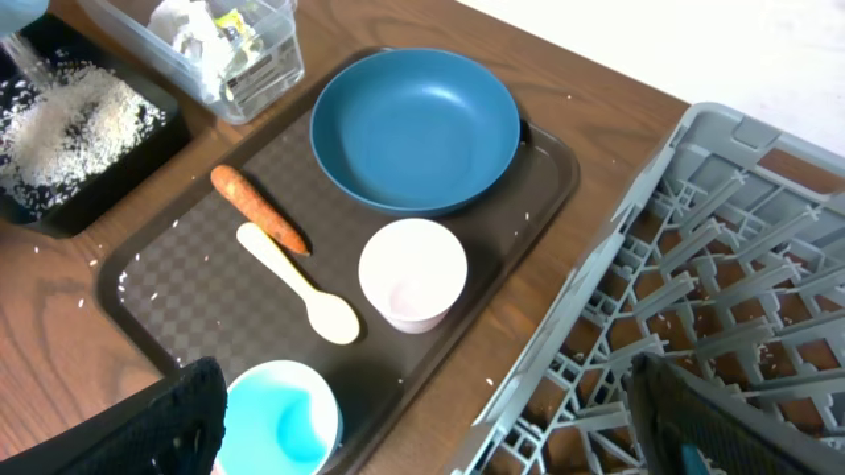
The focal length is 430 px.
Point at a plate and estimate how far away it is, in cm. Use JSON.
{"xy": [412, 126], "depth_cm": 46.5}
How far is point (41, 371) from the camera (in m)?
0.358
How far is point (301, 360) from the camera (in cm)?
35.7
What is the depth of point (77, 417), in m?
0.341
